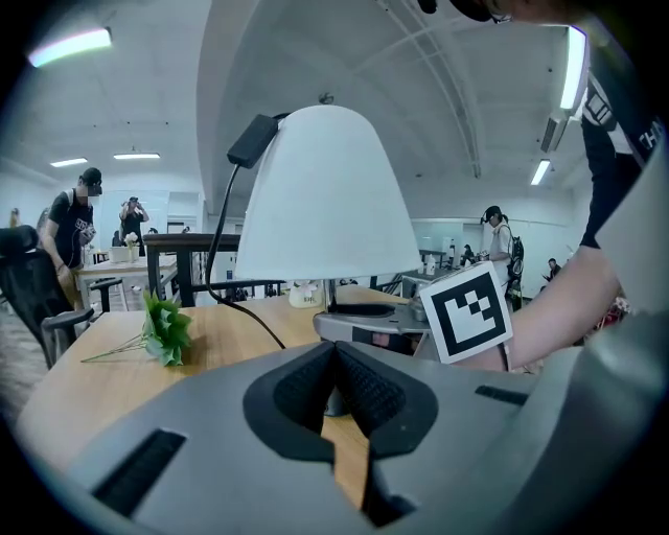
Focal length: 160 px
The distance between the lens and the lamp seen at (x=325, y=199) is 13.1 cm.
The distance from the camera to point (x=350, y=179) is 13.7 cm.
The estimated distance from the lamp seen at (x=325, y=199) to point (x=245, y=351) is 37.0 cm.
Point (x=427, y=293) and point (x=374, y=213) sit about 8.2 cm from each other.
